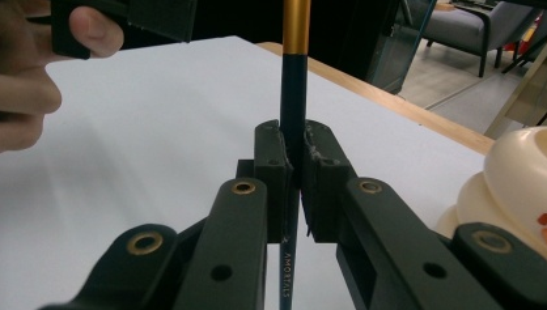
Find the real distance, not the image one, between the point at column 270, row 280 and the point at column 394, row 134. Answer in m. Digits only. 0.241
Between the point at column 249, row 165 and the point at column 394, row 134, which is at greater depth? point at column 394, row 134
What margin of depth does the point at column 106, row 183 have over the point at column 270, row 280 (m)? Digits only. 0.049
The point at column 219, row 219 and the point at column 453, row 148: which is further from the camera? point at column 453, row 148
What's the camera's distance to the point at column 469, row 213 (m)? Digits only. 0.173
